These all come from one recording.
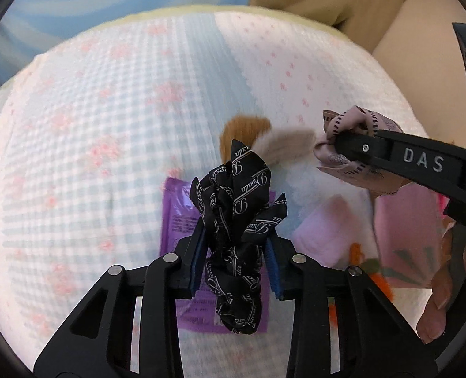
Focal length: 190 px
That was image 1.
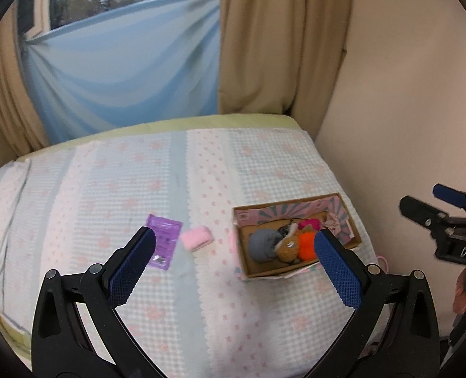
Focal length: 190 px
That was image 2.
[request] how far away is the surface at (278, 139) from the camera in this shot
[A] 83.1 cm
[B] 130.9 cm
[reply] A
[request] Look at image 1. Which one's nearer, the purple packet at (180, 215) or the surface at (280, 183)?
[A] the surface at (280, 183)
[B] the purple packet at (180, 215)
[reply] B
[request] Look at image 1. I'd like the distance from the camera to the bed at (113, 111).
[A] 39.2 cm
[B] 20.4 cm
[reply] B
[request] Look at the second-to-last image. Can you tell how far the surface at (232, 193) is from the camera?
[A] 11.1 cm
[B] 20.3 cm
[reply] A
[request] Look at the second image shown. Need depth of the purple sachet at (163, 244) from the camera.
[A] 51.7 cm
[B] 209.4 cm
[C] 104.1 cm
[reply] A
